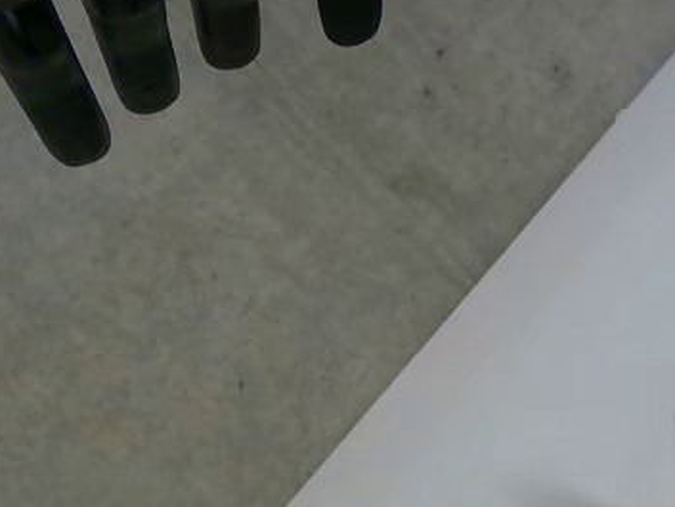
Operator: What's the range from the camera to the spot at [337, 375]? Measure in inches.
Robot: 26.2 in or so.
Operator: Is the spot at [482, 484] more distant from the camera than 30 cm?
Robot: Yes.
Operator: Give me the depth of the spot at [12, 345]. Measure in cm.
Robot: It's 60.8 cm away.
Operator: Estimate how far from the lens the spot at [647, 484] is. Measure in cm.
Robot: 29.1 cm.
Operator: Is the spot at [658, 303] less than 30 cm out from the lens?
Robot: No.
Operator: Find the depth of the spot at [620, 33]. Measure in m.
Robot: About 0.753 m from the camera.
